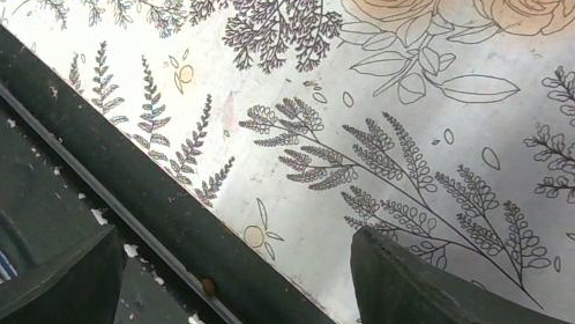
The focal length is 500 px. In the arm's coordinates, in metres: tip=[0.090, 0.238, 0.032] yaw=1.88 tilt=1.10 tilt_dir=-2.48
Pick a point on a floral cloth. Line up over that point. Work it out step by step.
Floral cloth: pixel (415, 66)
Where the gripper would land: (284, 237)
Error right in the picture ≈ 0.046 m
Error up in the picture ≈ 0.052 m
Picture right, in the arm's axes = (cos(yaw), sin(yaw)) = (cos(1.88), sin(1.88)) = (-0.304, 0.953)
Picture up, in the arm's axes = (-sin(yaw), cos(yaw)) = (-0.953, -0.304)
Move = error right · picture right + error up · picture up = 0.046 · (-0.304, 0.953) + 0.052 · (-0.953, -0.304) = (-0.064, 0.028) m
Goal = tip + move = (0.090, 0.238) + (-0.064, 0.028) = (0.026, 0.266) m
Distance to move = √((-0.064)² + 0.028²) = 0.070 m
Lined up before moving (within 0.02 m)? 0.070 ≥ 0.02, so no
